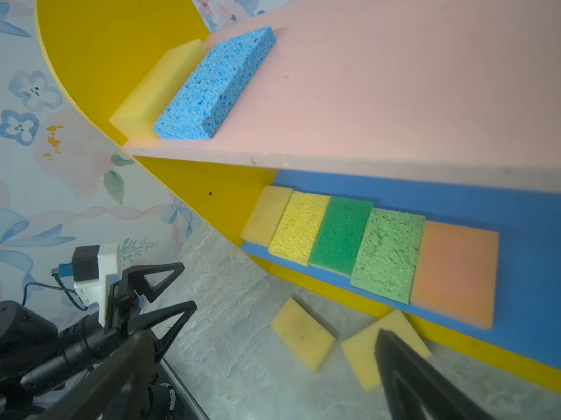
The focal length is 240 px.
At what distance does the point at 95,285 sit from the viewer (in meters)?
0.267

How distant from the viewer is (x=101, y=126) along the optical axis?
23.7 cm

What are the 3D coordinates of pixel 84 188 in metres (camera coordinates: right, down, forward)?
(-0.473, -0.050, 0.535)

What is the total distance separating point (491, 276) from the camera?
0.870 feet

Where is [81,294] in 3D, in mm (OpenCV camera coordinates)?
(-238, 95, 265)

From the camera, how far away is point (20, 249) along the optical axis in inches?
18.43

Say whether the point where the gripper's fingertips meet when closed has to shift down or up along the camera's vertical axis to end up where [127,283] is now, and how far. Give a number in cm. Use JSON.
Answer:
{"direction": "down", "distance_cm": 4.9}

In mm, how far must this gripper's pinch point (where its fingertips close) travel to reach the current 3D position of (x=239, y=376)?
475

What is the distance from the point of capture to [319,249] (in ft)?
1.217

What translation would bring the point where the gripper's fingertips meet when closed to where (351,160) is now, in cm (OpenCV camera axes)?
(4.3, -7.4, 2.6)

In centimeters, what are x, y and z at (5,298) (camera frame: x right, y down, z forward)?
(-60.2, 18.2, 47.0)

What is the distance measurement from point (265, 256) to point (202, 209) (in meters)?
0.138

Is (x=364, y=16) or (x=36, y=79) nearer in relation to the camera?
(x=364, y=16)

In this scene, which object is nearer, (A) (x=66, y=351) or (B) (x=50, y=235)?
(A) (x=66, y=351)

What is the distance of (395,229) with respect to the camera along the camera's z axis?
0.341 meters

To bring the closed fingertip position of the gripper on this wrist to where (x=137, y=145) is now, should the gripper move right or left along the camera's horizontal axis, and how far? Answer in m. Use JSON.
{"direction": "left", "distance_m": 0.144}

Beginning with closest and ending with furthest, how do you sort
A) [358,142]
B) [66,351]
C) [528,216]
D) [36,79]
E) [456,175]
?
[456,175]
[358,142]
[66,351]
[528,216]
[36,79]

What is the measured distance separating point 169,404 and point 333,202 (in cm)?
52.3

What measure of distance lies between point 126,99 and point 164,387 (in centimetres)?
54.5

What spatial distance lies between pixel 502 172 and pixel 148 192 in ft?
2.424

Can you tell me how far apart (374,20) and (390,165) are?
127 millimetres

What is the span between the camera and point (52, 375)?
0.259 meters

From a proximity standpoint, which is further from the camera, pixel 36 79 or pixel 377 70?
pixel 36 79

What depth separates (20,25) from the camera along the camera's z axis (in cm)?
39.9

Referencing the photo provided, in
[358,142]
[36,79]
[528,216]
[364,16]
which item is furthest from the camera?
[36,79]

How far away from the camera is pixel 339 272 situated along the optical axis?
346 mm

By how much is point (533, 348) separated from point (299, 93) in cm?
31.9
